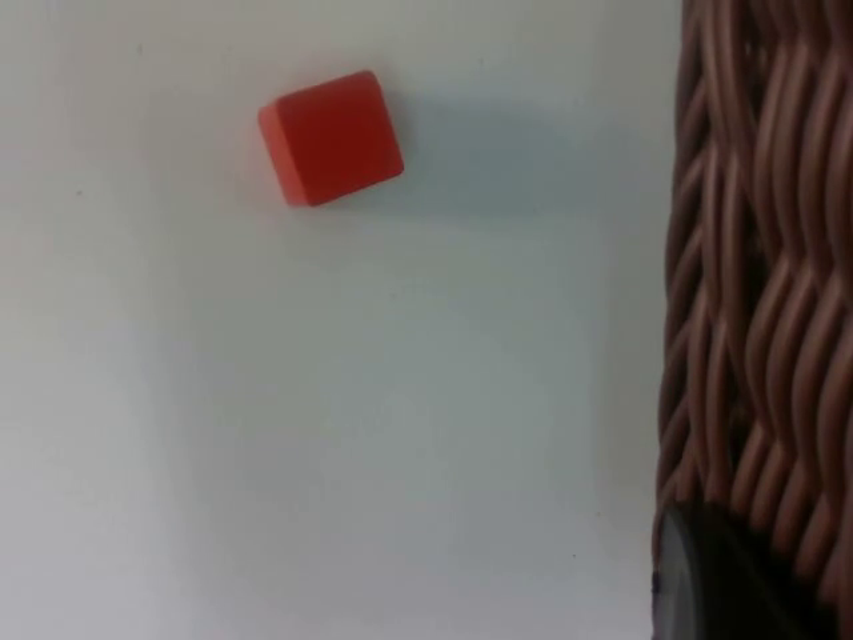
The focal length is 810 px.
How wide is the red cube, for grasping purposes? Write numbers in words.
four centimetres

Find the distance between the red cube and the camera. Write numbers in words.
twenty-two centimetres

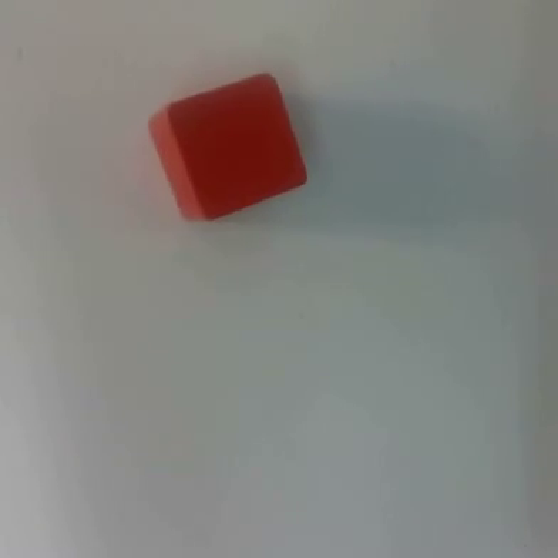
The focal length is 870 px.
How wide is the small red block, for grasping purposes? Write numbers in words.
four centimetres

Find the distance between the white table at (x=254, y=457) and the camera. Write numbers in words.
twenty-six centimetres

